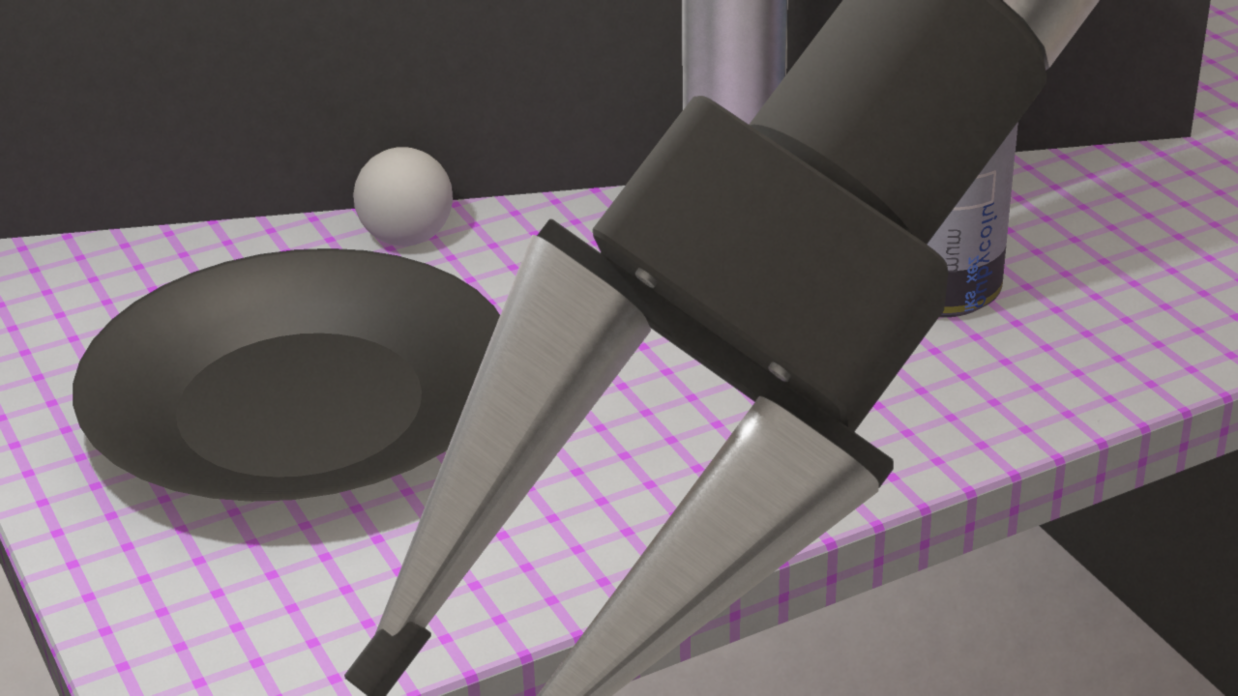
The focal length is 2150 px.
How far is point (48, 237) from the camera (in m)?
0.955
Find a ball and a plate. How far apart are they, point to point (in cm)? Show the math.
Ball: pixel (402, 196), depth ~ 91.4 cm
Plate: pixel (285, 374), depth ~ 85.7 cm
Offset across the image ~ 8.5 cm
Depth offset = 91.4 - 85.7 = 5.7 cm
Straight-line distance = sqrt(offset across the image**2 + depth offset**2) = sqrt(8.5**2 + 5.7**2) = 10.2 cm
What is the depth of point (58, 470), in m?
0.816
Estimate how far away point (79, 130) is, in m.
0.930
